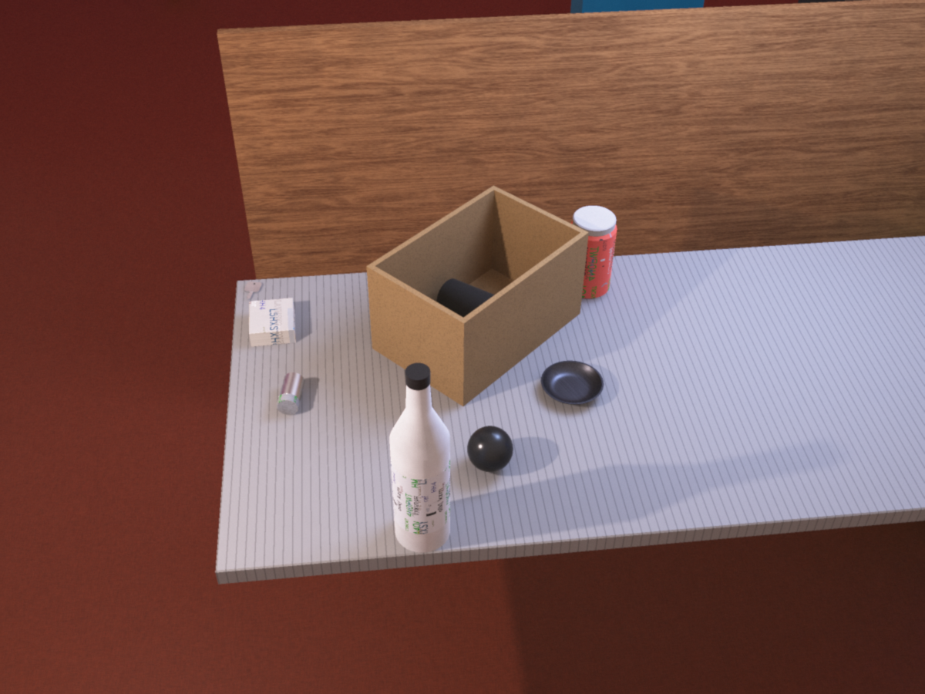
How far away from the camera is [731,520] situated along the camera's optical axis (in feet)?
4.790

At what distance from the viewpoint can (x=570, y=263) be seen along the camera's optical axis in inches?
66.00

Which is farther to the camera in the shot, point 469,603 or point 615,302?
point 469,603

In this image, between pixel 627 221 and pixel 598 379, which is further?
pixel 627 221

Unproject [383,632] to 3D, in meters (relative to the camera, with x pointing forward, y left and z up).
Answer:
(2.129, 0.161, -0.580)

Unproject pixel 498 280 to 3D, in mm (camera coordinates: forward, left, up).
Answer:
(1850, -63, 118)

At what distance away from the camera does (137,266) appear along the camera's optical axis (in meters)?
3.022

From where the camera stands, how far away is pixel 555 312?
171.5 cm

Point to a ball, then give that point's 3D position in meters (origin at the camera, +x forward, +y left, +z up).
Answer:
(489, 449), at (1.478, -0.039, -0.144)

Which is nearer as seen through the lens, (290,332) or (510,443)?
(510,443)

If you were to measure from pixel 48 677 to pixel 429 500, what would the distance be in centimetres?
113.4

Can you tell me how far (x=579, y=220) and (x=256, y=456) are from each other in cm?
64.9

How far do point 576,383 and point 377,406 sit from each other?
12.45 inches

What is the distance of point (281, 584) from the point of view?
2.215m

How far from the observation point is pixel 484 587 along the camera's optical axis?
2.211m

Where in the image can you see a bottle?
(420, 468)

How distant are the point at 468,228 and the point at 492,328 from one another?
9.80 inches

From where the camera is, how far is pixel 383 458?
154.1cm

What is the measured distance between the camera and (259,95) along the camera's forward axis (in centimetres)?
199.3
